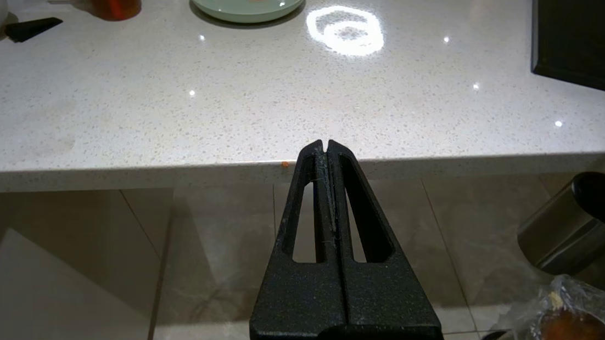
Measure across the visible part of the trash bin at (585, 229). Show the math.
True size ≈ 21.8 cm
Opposite edges: (559, 191), (602, 253)
Size in the image = √((602 - 559)² + (253 - 191)²) = 75 px
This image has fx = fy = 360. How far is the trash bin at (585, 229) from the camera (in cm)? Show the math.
Depth = focal length × true size / size in the image = 360 × 21.8 / 75 = 104.6 cm
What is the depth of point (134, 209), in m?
0.881
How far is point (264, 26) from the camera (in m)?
0.564
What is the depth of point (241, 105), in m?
0.439
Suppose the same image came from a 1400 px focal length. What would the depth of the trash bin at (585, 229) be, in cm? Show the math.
Depth = focal length × true size / size in the image = 1400 × 21.8 / 75 = 406.9 cm
